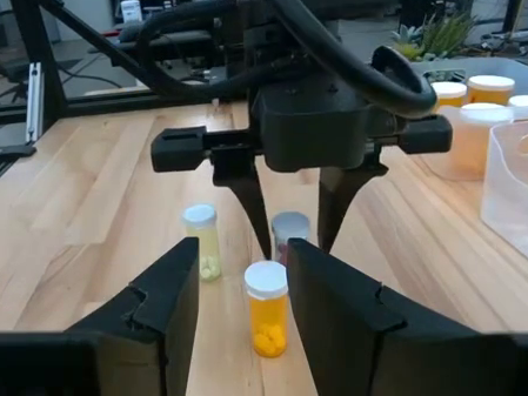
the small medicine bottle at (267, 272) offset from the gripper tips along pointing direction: 4 in
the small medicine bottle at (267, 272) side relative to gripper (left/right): right
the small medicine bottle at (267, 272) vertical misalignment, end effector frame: 3 in down
